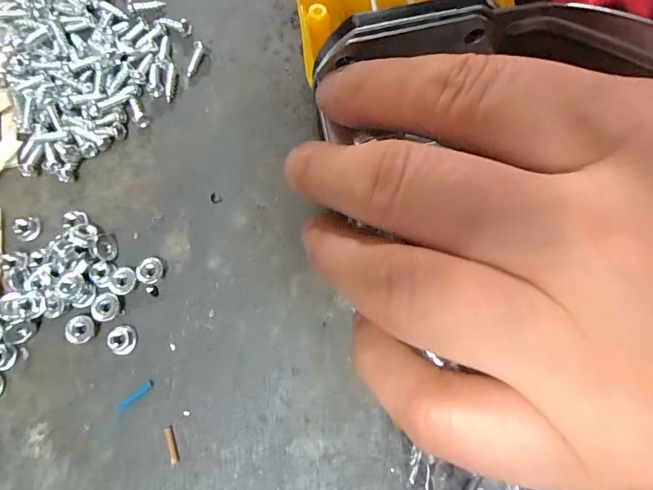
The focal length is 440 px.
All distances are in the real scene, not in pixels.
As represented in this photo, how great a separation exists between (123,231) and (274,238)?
5.3 centimetres

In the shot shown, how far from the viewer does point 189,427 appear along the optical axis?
5.38 inches

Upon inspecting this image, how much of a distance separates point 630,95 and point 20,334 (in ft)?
0.567

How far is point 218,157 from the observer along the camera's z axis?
160 mm

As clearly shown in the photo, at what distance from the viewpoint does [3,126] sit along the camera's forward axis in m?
0.159

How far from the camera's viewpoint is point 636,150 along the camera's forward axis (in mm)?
74

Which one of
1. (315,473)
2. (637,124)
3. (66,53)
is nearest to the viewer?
(637,124)

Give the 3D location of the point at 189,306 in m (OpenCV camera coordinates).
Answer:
(-0.045, 0.020, 0.147)

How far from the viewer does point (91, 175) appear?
6.29 inches

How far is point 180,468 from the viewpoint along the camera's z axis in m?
0.134

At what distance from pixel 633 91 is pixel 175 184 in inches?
5.30

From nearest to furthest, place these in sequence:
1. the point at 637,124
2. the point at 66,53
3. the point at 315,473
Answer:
the point at 637,124 → the point at 315,473 → the point at 66,53

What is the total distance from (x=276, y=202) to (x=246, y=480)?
0.089 m

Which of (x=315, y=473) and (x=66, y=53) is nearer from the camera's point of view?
(x=315, y=473)

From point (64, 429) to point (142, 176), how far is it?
0.086 metres

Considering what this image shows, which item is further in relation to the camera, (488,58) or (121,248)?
(121,248)

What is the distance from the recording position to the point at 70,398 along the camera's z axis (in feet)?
0.458

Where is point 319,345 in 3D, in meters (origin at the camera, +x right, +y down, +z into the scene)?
(-0.002, 0.032, 0.143)

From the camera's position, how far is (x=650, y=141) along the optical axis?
7.3 centimetres

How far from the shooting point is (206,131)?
164 millimetres

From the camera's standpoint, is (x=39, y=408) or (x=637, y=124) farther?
(x=39, y=408)

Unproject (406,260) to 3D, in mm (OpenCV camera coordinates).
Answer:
(15, 3, 81)

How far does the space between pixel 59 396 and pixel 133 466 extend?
0.033 metres
